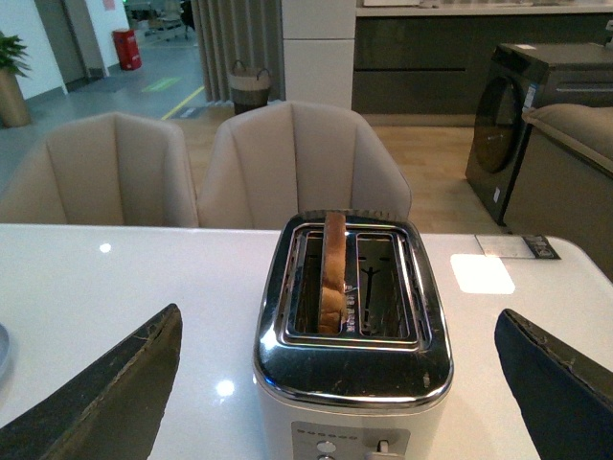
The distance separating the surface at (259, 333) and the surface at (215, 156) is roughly 0.627 m.
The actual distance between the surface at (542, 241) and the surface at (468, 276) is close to 0.197 m.
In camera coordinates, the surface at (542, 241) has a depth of 0.719 m.
